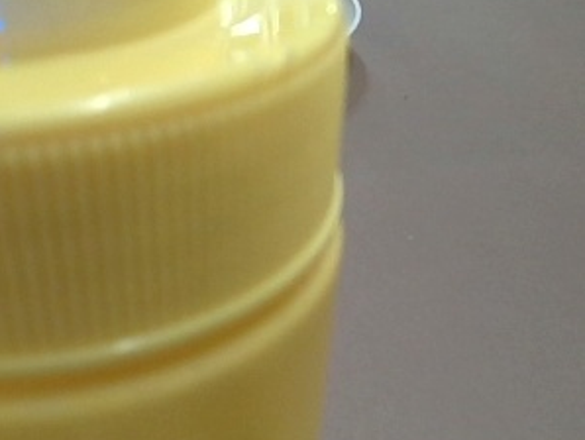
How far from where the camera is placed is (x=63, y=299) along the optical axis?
82mm

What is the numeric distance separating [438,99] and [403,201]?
0.338 feet

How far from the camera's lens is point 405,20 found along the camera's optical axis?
51.1cm

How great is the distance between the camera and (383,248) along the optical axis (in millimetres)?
310

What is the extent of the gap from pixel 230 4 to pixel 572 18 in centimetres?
41.1

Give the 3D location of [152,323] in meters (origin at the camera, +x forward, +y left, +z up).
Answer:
(0.089, 0.017, -0.012)

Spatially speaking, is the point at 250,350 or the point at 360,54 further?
the point at 360,54

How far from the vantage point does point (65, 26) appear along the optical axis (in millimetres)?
83

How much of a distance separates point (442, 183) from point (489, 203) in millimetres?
22

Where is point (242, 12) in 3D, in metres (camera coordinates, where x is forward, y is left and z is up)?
(0.176, 0.012, 0.048)

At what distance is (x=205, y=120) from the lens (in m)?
0.08

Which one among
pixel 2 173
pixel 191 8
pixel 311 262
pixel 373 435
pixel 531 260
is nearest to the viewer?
pixel 2 173

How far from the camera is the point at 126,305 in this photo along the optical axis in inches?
3.40

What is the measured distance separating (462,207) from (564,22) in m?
0.24

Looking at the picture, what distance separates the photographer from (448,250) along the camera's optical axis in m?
0.31

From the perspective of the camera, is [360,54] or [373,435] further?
[360,54]

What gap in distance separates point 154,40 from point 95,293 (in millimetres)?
32

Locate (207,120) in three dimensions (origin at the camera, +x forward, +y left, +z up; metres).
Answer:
(0.084, 0.010, 0.011)

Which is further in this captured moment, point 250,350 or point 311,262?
point 311,262

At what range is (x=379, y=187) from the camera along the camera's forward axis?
347 millimetres

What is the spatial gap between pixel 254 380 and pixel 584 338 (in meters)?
0.20

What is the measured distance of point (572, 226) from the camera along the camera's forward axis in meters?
0.33

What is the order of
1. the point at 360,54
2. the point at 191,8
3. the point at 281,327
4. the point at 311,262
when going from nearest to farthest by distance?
the point at 191,8, the point at 281,327, the point at 311,262, the point at 360,54
